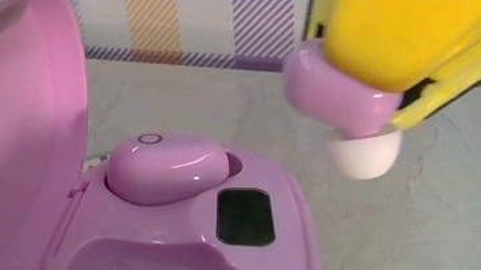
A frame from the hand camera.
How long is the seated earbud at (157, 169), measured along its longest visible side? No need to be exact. 2 cm
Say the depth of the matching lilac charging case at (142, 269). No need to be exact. 7 cm
